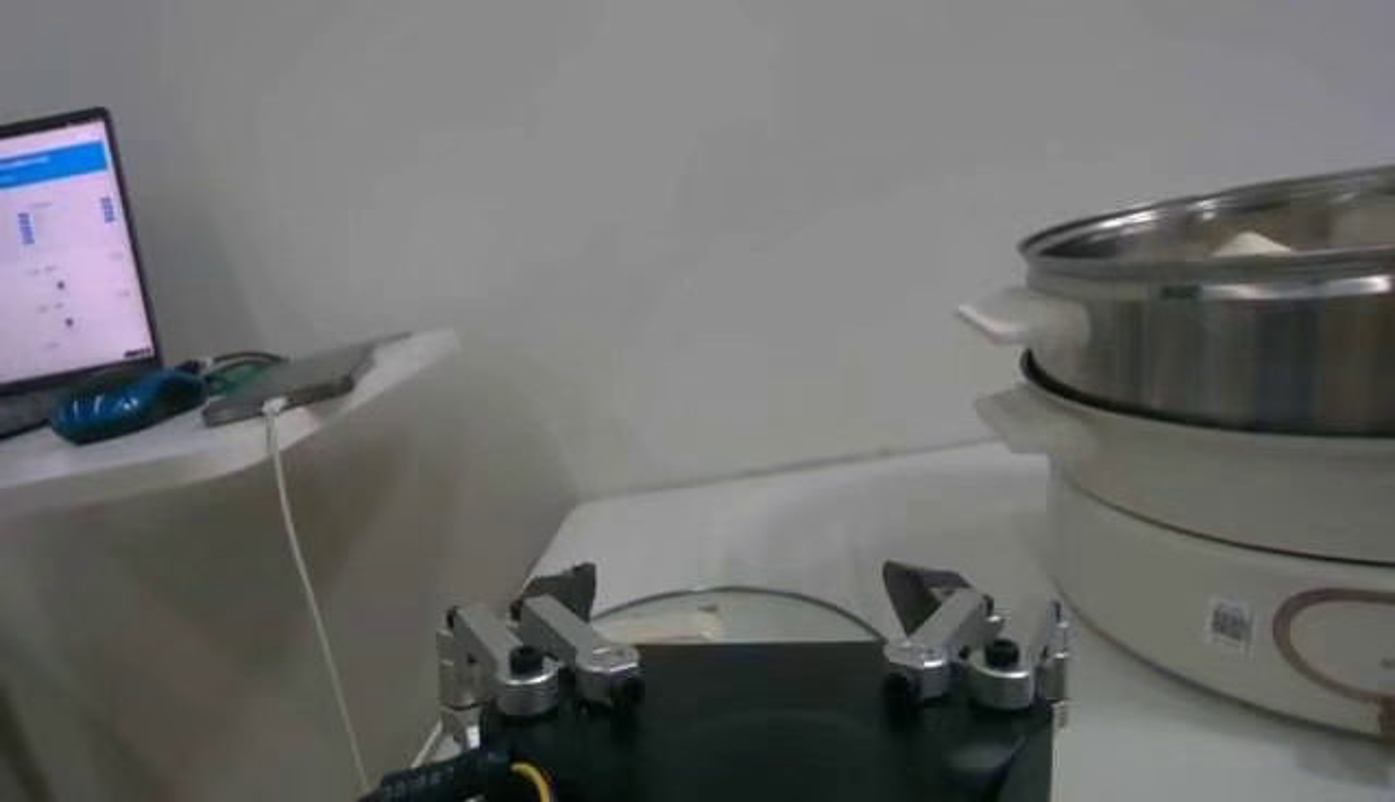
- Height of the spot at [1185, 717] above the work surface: 0.0 cm.
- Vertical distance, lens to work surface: 27.7 cm.
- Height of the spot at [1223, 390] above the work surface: 16.3 cm.
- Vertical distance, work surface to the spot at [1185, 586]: 6.4 cm.
